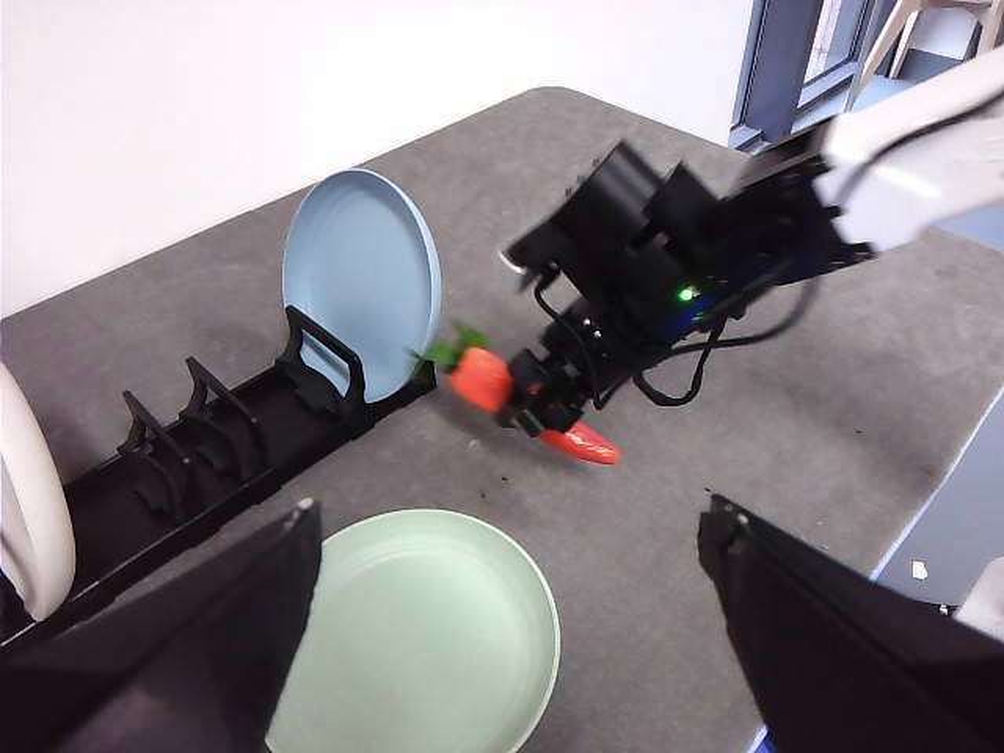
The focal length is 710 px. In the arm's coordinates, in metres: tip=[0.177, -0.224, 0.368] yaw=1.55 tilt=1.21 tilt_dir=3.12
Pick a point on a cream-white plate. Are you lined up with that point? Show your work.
Cream-white plate: pixel (29, 502)
Spot straight below the gripper: below the image
Gap right in the image ≈ -0.270 m
Gap up in the image ≈ 0.170 m
Image right, in the arm's axes = (cos(yaw), sin(yaw)) = (cos(1.55), sin(1.55)) = (0.021, 1.000)
Image up, in the arm's axes = (-sin(yaw), cos(yaw)) = (-1.000, 0.021)
Move = gap right · image right + gap up · image up = -0.270 · (0.021, 1.000) + 0.170 · (-1.000, 0.021) = (-0.176, -0.266) m
Target = tip + move = (0.177, -0.224) + (-0.176, -0.266) = (0.001, -0.490) m
Distance to move = √((-0.176)² + (-0.266)²) = 0.319 m
Lined up (within 0.02 m)? 0.319 ≥ 0.02, so no
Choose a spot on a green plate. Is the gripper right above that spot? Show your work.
Green plate: pixel (425, 629)
Spot straight below the gripper: below the image
Gap right in the image ≈ -0.064 m
Gap up in the image ≈ 0.176 m
Image right, in the arm's axes = (cos(yaw), sin(yaw)) = (cos(1.55), sin(1.55)) = (0.021, 1.000)
Image up, in the arm's axes = (-sin(yaw), cos(yaw)) = (-1.000, 0.021)
Move = gap right · image right + gap up · image up = -0.064 · (0.021, 1.000) + 0.176 · (-1.000, 0.021) = (-0.177, -0.060) m
Target = tip + move = (0.177, -0.224) + (-0.177, -0.060) = (0.000, -0.284) m
Distance to move = √((-0.177)² + (-0.060)²) = 0.187 m
Lined up (within 0.02 m)? 0.187 ≥ 0.02, so no
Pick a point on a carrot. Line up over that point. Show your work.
Carrot: pixel (488, 381)
Spot straight below the gripper: below the image
Gap right in the image ≈ -0.021 m
Gap up in the image ≈ 0.319 m
Image right, in the arm's axes = (cos(yaw), sin(yaw)) = (cos(1.55), sin(1.55)) = (0.021, 1.000)
Image up, in the arm's axes = (-sin(yaw), cos(yaw)) = (-1.000, 0.021)
Move = gap right · image right + gap up · image up = -0.021 · (0.021, 1.000) + 0.319 · (-1.000, 0.021) = (-0.319, -0.014) m
Target = tip + move = (0.177, -0.224) + (-0.319, -0.014) = (-0.142, -0.238) m
Distance to move = √((-0.319)² + (-0.014)²) = 0.319 m
Lined up before moving (within 0.02 m)? 0.319 ≥ 0.02, so no
